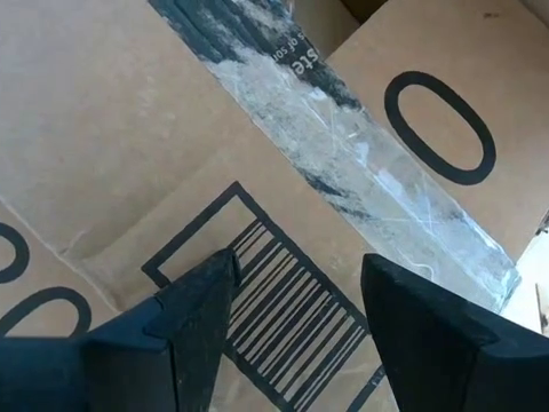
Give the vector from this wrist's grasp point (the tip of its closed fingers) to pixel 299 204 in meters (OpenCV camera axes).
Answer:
(0.002, -0.021, 0.009)

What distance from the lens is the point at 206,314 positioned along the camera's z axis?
0.244ft

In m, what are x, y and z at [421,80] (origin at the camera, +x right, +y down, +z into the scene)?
(0.060, -0.051, 0.152)

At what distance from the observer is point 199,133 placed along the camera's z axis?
11.3 cm

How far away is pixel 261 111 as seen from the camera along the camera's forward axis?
0.394 feet

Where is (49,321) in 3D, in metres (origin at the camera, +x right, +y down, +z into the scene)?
(-0.059, 0.030, 0.093)

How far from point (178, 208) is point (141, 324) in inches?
1.88

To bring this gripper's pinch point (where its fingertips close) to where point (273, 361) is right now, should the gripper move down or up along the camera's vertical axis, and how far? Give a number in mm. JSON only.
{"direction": "down", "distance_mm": 25}

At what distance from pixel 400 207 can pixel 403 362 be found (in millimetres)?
65

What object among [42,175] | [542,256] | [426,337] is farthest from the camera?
[542,256]

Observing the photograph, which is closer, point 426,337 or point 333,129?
point 426,337

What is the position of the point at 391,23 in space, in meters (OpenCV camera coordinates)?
(0.048, -0.074, 0.152)

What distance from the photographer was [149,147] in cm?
10.8

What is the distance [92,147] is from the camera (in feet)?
0.339

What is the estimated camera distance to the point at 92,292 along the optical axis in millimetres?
97

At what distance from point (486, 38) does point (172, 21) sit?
13.9 centimetres

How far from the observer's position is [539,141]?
0.168m

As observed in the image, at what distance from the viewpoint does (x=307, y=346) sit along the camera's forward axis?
0.111 metres

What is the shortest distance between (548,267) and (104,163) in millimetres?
291

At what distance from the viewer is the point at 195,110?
11.3 centimetres

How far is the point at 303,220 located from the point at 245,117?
1.48 inches

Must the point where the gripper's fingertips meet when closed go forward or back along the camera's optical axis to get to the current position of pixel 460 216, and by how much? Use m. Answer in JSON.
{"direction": "forward", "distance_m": 0.034}

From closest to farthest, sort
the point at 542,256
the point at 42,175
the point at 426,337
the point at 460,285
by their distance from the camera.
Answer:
the point at 426,337 → the point at 42,175 → the point at 460,285 → the point at 542,256

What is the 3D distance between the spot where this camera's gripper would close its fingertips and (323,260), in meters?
0.013

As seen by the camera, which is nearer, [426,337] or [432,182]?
[426,337]

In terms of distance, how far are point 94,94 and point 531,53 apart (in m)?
0.191

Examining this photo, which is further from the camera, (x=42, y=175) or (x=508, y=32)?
(x=508, y=32)
